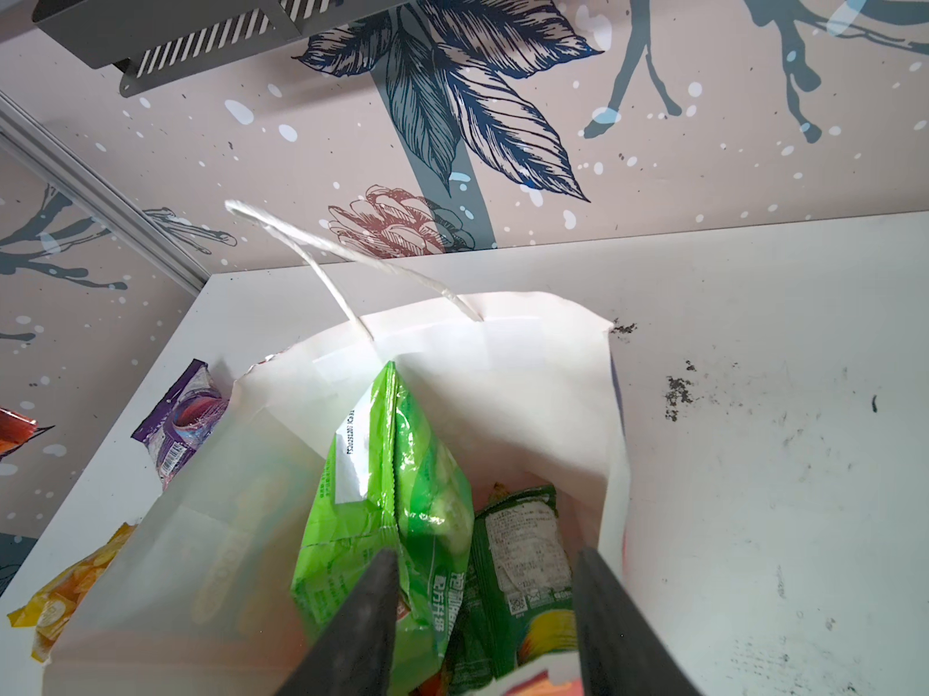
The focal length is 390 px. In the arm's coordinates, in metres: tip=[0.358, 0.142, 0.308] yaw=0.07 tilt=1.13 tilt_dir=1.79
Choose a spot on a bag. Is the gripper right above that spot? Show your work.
Bag: pixel (187, 622)
Spot straight below the gripper: (588, 625)
Gap right in the picture: about -0.166 m
Gap up in the picture: about -0.004 m
Picture right, in the arm's axes = (cos(yaw), sin(yaw)) = (cos(0.07), sin(0.07)) = (0.998, 0.070)
Picture up, in the arm's axes = (-sin(yaw), cos(yaw)) = (-0.070, 0.998)
Move = gap right * picture right + gap up * picture up = -0.166 * (0.998, 0.070) + (-0.004) * (-0.070, 0.998) = (-0.165, -0.016) m
New position = tip + move = (0.358, 0.142) + (-0.165, -0.016) = (0.193, 0.126) m
Distance to move = sqrt((-0.165)^2 + (-0.016)^2) = 0.166 m
Lined up (within 0.02 m)? 0.166 >= 0.02, so no
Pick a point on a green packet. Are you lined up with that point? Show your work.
Green packet: pixel (392, 499)
Spot straight below the gripper: (588, 625)
Gap right in the picture: about -0.081 m
Gap up in the picture: about 0.048 m
Picture right, in the arm's axes = (cos(yaw), sin(yaw)) = (cos(0.07), sin(0.07)) = (0.998, 0.070)
Picture up, in the arm's axes = (-sin(yaw), cos(yaw)) = (-0.070, 0.998)
Move = gap right * picture right + gap up * picture up = -0.081 * (0.998, 0.070) + 0.048 * (-0.070, 0.998) = (-0.084, 0.042) m
New position = tip + move = (0.358, 0.142) + (-0.084, 0.042) = (0.274, 0.184) m
Distance to move = sqrt((-0.084)^2 + 0.042^2) = 0.094 m
Lined up (within 0.02 m)? 0.094 >= 0.02, so no
